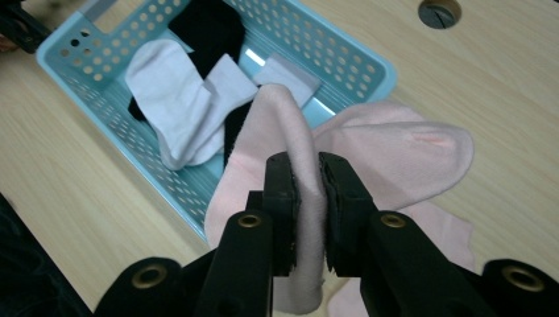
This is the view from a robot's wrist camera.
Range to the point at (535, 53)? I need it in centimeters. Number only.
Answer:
31.4
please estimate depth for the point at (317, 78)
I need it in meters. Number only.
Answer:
0.326
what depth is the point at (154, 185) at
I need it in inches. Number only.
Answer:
9.3
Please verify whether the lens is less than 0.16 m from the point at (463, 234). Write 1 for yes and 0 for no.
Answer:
0
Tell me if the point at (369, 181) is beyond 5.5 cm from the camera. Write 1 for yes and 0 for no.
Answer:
1
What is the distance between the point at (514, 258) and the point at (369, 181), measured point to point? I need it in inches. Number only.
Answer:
9.4
